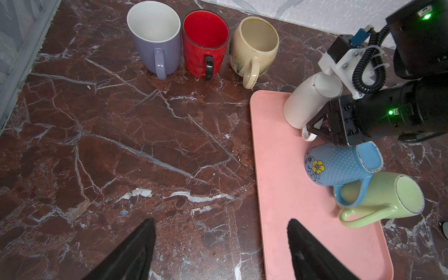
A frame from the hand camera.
To centre the blue mug near (336, 166) in the photo, should the blue mug near (336, 166) be slid left or right, as seen from the camera? Left
Does the blue mug near (336, 166) fall inside the right half of the frame? Yes
The green mug near (394, 198) never gets reached by a sideways scan starting at the image centre if the scan goes which way, right or left? Left
Putting the white mug near (321, 88) into the spot the green mug near (394, 198) currently occupies means moving it which way in the image, left or right? Right
Sharing only one half of the picture, left or right, which half would mostly leave out the white mug near (321, 88)? Left
